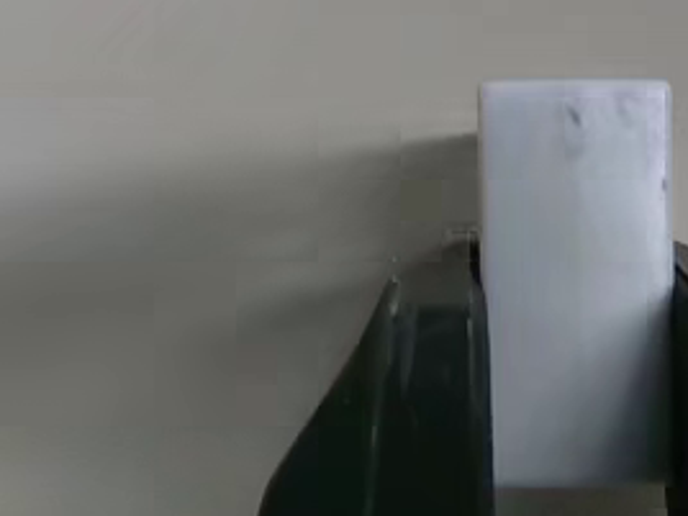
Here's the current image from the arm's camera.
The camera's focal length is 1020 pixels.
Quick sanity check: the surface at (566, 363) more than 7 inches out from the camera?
no
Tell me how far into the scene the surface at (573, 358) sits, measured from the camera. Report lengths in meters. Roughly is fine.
0.08 meters or so.
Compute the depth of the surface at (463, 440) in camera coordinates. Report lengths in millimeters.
Roughly 67 millimeters.
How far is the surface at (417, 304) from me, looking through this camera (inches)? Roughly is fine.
It's about 3 inches away.
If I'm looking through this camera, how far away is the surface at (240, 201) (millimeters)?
The camera is 112 millimeters from the surface at (240, 201).
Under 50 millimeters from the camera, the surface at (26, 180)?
no
